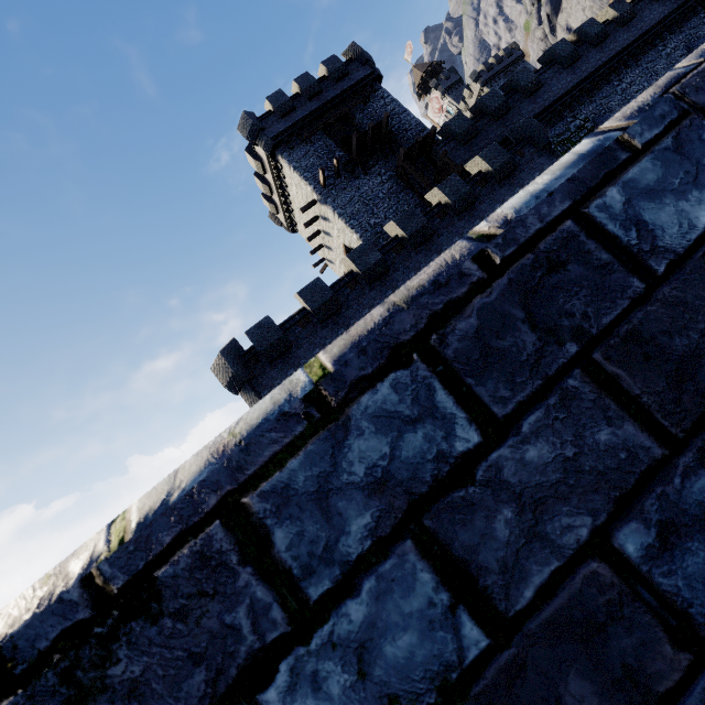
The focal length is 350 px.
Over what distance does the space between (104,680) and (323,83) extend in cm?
3281

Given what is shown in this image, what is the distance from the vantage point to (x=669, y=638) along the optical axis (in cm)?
47

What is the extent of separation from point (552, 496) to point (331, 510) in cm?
32

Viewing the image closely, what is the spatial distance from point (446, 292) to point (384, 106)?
103 ft

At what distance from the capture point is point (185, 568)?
0.49 meters

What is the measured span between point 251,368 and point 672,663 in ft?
53.8

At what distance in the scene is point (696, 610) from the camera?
478 millimetres

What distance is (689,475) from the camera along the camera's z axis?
521 mm

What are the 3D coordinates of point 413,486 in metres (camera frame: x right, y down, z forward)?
(0.09, 0.20, 0.52)

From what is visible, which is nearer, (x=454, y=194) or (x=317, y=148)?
(x=454, y=194)

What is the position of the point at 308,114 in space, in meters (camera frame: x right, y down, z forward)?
(-3.13, -17.18, 25.39)

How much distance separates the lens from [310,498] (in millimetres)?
512

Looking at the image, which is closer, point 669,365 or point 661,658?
point 661,658

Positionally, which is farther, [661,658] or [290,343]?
[290,343]

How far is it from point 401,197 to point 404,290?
26049 millimetres

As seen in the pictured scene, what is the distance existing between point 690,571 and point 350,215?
996 inches

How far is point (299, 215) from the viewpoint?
100ft

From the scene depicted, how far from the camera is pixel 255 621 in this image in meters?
0.47

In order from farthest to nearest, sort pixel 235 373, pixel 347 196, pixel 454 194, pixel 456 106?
pixel 456 106 > pixel 347 196 > pixel 454 194 > pixel 235 373

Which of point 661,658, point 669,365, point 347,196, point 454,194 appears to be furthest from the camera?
point 347,196

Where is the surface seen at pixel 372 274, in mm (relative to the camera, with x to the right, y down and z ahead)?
(975, -3714, 16859)

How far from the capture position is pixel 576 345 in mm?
570

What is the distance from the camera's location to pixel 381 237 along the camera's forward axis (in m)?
23.5
